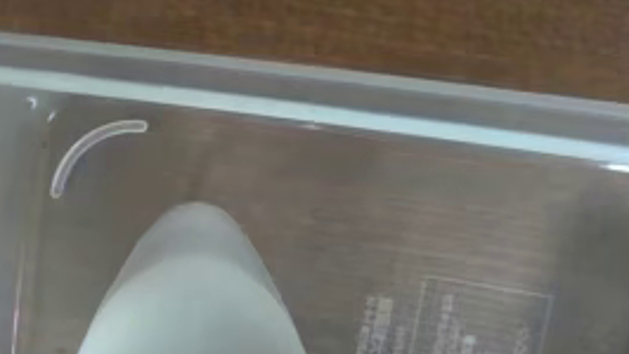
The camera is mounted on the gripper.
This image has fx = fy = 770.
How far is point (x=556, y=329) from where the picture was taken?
Estimated at 19.6 centimetres.
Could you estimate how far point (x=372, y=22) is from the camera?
The camera is 18.7 centimetres from point (x=372, y=22).
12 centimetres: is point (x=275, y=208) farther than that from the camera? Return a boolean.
True
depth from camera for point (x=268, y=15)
18.7 centimetres, roughly.
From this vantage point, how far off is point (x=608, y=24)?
The depth is 18.8 centimetres.
